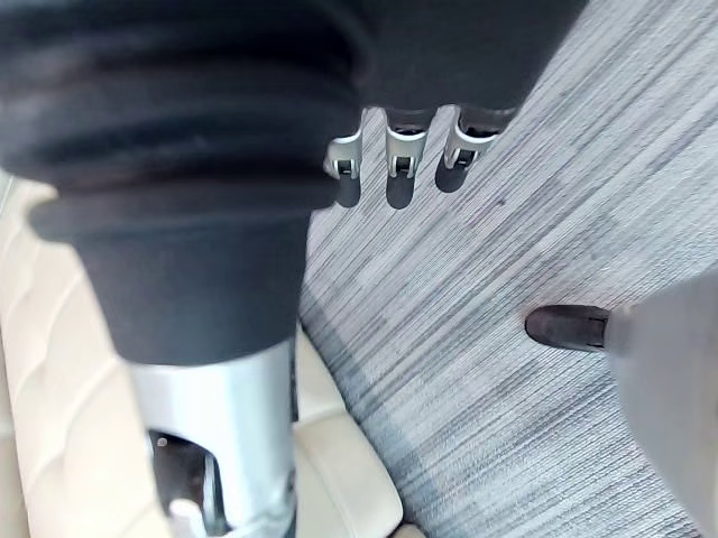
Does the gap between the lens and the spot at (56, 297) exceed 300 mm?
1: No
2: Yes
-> 2: Yes
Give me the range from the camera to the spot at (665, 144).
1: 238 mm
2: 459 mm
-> 2: 459 mm
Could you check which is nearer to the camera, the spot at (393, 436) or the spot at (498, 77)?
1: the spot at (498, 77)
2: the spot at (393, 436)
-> 1: the spot at (498, 77)
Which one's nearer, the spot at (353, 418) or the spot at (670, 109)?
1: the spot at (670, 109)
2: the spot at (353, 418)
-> 1: the spot at (670, 109)
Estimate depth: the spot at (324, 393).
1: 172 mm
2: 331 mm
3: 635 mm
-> 3: 635 mm
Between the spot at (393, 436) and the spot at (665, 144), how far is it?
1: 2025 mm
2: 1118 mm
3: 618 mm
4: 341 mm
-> 3: 618 mm
